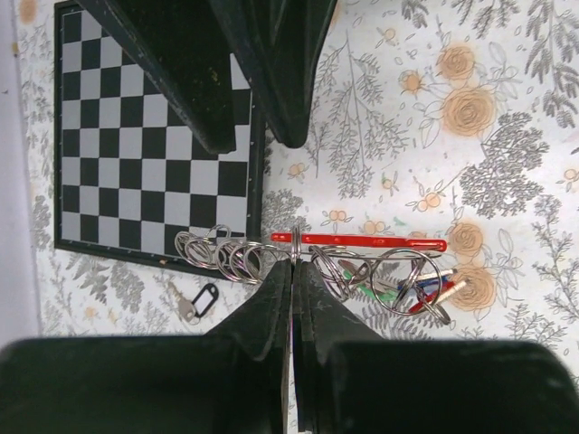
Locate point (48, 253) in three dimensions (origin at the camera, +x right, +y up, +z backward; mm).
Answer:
(-348, -53, -571)

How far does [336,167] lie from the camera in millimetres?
368

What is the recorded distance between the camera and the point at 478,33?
309mm

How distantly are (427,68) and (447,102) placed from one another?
0.035 m

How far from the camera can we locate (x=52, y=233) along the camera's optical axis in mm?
564

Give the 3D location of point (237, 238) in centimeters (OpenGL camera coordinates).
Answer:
(-5.2, -2.2, -39.6)

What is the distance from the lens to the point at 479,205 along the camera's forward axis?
0.314m

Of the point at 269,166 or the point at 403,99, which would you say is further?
the point at 269,166

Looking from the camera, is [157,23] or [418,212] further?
[418,212]

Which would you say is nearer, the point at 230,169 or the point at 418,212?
the point at 418,212

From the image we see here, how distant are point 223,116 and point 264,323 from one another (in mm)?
99

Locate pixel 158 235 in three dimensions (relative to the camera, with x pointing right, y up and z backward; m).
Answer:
(-0.148, -0.021, -0.446)

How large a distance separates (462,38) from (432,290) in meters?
0.213

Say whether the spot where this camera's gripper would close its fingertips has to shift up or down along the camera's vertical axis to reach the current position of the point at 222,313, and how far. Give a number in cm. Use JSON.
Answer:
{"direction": "down", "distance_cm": 8.7}

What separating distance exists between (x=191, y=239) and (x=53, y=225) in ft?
0.787

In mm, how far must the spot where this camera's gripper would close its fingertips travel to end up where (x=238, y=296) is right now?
291

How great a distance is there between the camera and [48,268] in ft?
1.880

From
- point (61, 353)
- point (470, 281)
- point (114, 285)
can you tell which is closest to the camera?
point (61, 353)

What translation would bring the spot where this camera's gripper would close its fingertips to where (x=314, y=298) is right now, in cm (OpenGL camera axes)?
(0.3, -0.1, 4.8)

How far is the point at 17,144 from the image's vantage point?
59.6 centimetres

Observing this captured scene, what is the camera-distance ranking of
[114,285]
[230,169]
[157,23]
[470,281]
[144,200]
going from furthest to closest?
[114,285], [144,200], [230,169], [470,281], [157,23]

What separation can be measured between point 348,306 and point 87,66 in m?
0.424

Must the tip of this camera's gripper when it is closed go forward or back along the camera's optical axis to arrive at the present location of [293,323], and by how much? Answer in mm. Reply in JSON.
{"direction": "back", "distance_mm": 60}

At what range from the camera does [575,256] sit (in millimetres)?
285

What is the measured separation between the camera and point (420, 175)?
1.098 feet

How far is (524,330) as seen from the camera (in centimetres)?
30.3

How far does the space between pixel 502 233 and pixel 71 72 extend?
1.719ft
